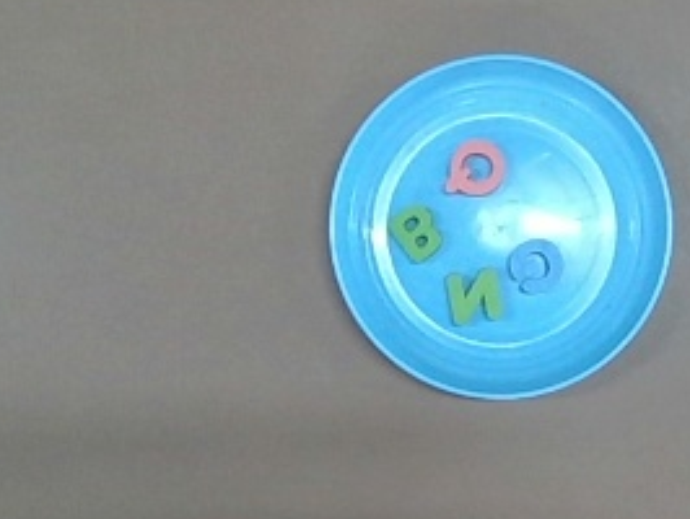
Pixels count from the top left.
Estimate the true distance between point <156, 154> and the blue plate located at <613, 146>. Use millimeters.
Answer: 273
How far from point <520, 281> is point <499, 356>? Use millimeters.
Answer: 46
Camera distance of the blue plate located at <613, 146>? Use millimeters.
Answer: 576
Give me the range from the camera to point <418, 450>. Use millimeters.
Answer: 602
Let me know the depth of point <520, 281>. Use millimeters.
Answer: 589
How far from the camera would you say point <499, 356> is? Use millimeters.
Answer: 584
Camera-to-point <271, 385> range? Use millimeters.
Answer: 618
